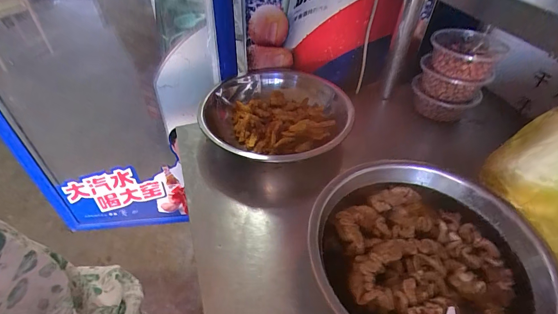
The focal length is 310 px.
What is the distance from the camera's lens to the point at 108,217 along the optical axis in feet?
3.476

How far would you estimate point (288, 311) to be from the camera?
0.423 m

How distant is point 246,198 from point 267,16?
426mm

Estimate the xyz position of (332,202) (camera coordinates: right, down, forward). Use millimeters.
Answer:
(80, 69, 473)

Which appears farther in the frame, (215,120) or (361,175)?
(215,120)

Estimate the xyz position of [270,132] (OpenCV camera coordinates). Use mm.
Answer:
(-20, -52, 660)

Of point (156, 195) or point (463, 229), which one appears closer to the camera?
point (463, 229)

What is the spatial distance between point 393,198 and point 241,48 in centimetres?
82.0

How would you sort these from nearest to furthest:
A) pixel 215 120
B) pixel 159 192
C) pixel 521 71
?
1. pixel 215 120
2. pixel 521 71
3. pixel 159 192

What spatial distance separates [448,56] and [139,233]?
139.1 cm

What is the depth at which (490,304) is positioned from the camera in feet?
1.287

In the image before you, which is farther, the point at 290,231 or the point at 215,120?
the point at 215,120

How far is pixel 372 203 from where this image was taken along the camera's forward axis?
49.8 centimetres

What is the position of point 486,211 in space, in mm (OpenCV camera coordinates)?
(315, 83, 477)

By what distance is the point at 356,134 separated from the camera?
0.918 m

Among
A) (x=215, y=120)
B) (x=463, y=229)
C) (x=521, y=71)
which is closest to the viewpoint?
(x=463, y=229)

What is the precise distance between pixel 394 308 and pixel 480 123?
55.7cm

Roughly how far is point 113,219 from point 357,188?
2.965 ft

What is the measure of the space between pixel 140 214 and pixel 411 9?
1.003 m

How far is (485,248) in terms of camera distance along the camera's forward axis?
0.440m

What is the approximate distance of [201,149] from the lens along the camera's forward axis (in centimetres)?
64.8

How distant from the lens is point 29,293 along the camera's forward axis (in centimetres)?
22.0

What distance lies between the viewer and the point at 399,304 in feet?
1.243
